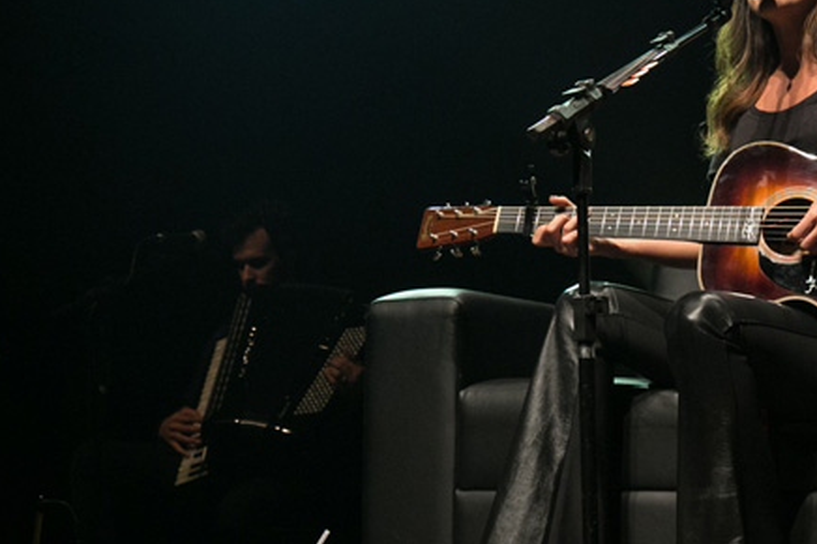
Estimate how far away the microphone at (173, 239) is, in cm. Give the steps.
Edges: (147, 242), (207, 237)
Physical span parallel to the image plane ~ 17.2 cm
Span in the image = sqrt((207 - 147)**2 + (242 - 237)**2) = 60 px
Focal length ~ 1260 px
Distance from the camera = focal length * physical span / span in the image = 1260 * 17.2 / 60 = 361.2 cm
